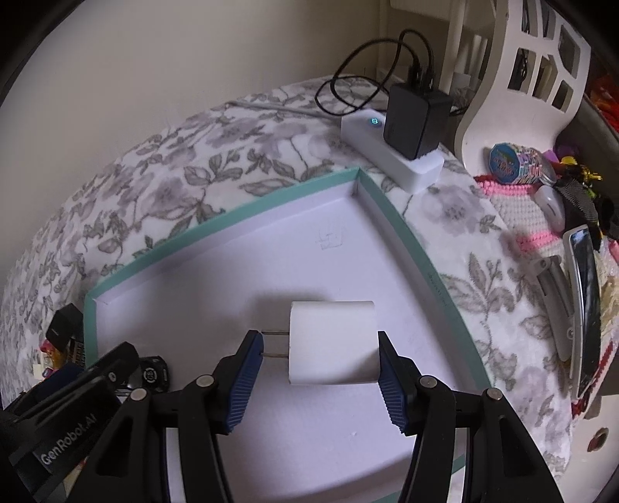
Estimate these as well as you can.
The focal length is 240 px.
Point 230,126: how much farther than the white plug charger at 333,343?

6.7 in

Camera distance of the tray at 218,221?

6.6 in

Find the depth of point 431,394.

2.6 in

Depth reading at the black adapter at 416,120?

5.6 in

